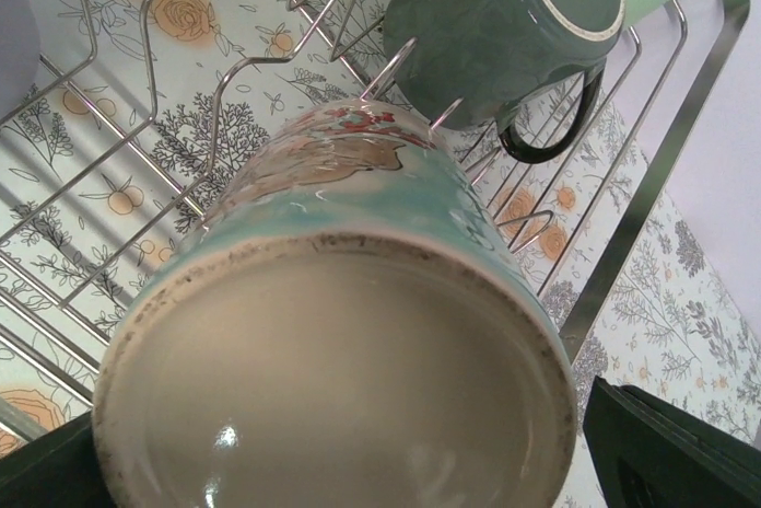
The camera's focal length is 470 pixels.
If a robot sorting these two by position mixed up its rule and ordered them right-to-left instead of left-to-right, which comes first, the dark grey-green mug at pixel (511, 36) or the cup at pixel (337, 368)?
Answer: the dark grey-green mug
If the cup at pixel (337, 368) is to end up where the dark grey-green mug at pixel (511, 36) is now, must it go right or left in the camera view?
Answer: right
Cropping in from just one edge, from which edge, top or bottom, would the cup at pixel (337, 368) survive longer than the dark grey-green mug at pixel (511, 36)?
Answer: top
Compared with the dark grey-green mug at pixel (511, 36), does the cup at pixel (337, 368) need the focus ring turned more toward infinity?
Answer: no
